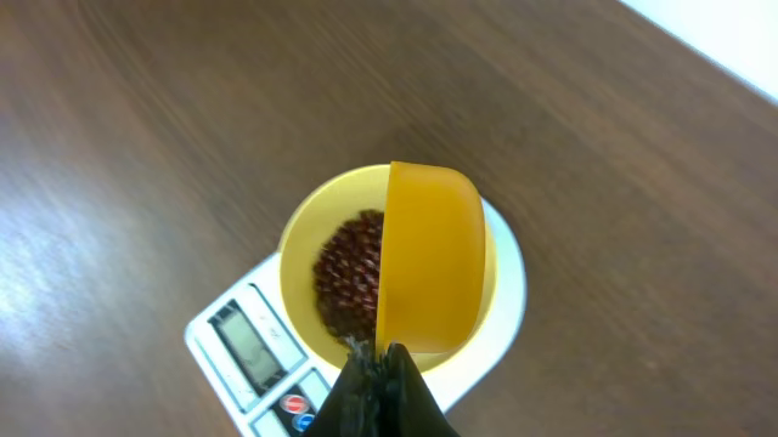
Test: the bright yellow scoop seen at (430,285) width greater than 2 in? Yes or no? No
